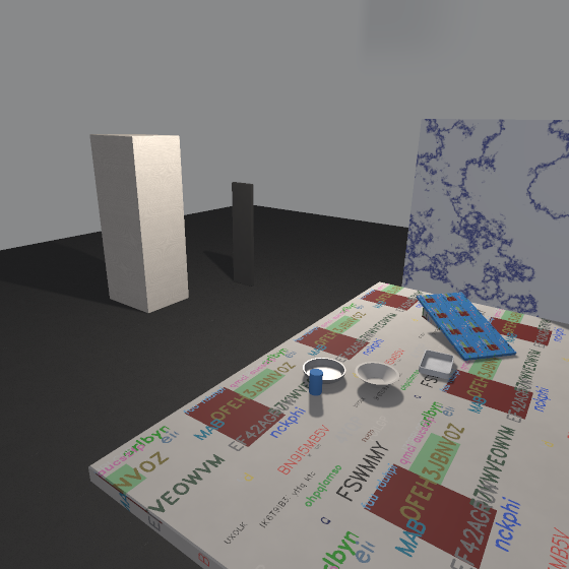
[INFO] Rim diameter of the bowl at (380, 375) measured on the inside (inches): 3.0
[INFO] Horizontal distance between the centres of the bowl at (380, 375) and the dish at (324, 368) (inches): 4.1
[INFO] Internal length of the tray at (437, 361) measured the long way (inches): 3.3
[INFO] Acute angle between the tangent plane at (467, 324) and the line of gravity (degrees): 74
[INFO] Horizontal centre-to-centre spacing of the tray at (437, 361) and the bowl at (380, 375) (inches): 6.3
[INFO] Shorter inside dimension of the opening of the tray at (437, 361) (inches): 2.3
